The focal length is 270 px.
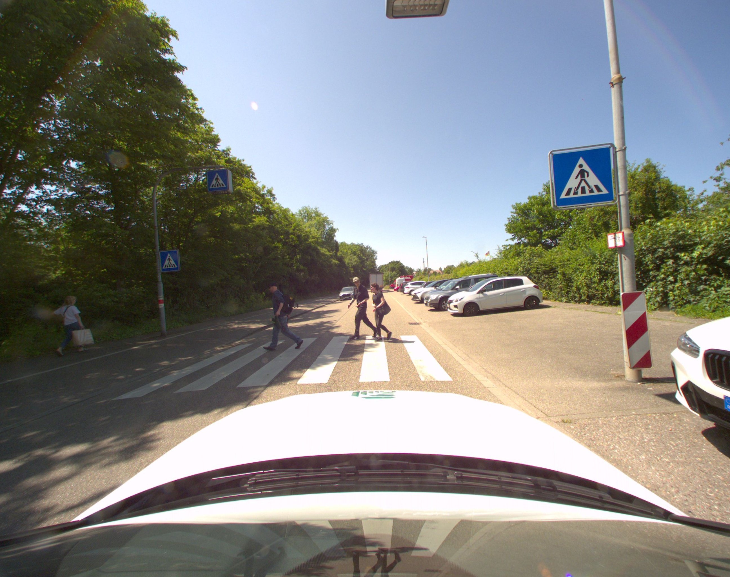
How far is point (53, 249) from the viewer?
1676cm

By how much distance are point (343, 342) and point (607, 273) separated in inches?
388

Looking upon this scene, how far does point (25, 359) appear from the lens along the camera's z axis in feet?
23.4

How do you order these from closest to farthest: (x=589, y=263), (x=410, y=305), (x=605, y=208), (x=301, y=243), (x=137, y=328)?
(x=589, y=263)
(x=137, y=328)
(x=605, y=208)
(x=410, y=305)
(x=301, y=243)

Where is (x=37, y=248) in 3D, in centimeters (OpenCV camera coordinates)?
(-934, -107, 768)

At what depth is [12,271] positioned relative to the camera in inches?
321

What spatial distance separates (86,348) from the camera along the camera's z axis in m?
8.01

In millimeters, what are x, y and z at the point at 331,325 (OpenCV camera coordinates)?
(-1553, 1537, 10936)

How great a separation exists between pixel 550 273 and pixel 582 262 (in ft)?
8.12

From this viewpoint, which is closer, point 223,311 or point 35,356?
point 35,356

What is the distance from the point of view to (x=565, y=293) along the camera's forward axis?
38.9 feet

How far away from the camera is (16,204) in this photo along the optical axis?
6.81 metres

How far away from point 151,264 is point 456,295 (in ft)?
44.5

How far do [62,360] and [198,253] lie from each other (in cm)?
970

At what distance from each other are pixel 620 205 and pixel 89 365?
19.8 m

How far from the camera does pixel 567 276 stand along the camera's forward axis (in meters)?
11.8

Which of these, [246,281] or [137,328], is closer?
[137,328]

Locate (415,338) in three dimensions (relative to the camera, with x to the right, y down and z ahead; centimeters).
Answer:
(130, 146, 779)

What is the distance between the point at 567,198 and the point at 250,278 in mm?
25828

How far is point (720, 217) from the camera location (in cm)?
694

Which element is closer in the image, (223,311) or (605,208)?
(605,208)

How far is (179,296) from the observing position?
15038mm

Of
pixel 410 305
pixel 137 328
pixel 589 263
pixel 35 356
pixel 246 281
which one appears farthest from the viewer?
pixel 246 281
